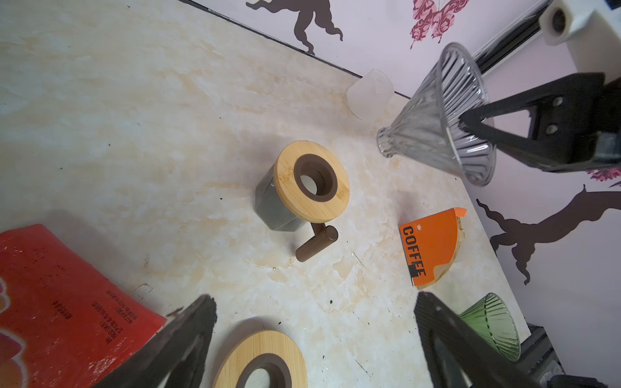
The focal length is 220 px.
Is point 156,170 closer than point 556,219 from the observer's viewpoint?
Yes

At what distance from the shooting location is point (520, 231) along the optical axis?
2.104 feet

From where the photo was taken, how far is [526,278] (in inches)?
24.65

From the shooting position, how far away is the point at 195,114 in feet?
1.095

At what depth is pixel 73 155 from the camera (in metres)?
0.240

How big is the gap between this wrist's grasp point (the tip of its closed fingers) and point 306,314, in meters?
0.234

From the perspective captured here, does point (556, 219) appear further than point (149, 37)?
Yes

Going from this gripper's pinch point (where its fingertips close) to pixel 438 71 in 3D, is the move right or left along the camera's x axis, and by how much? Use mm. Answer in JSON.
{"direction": "right", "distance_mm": 94}

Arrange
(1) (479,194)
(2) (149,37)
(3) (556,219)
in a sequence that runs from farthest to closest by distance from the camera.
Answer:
(1) (479,194), (3) (556,219), (2) (149,37)

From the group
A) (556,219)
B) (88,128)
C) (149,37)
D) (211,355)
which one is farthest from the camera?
(556,219)

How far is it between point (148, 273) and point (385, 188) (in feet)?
1.439

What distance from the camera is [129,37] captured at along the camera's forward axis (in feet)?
1.083

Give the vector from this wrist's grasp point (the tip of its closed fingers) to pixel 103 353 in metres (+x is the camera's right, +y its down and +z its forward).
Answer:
(-0.158, 0.069, 0.069)

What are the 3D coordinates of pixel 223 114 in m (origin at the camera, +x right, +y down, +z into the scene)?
(-0.151, -0.108, 0.358)

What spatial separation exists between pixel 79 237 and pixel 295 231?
9.43 inches

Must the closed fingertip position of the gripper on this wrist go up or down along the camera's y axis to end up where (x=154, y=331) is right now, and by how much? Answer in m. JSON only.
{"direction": "down", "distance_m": 0.069}

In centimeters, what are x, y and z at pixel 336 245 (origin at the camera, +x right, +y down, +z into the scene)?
(3.7, 9.7, 36.6)

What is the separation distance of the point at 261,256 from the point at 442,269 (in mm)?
314

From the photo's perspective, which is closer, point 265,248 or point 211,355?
point 211,355

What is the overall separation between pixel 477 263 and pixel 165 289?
2.214 ft

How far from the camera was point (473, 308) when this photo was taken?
401 mm

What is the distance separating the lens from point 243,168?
33.8cm

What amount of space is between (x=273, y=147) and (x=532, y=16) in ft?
2.774

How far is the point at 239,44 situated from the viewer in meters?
0.447

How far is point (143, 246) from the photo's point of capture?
9.41 inches

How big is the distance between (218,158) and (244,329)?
218 millimetres

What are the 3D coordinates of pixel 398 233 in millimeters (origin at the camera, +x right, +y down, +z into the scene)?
(178, 96, 457)
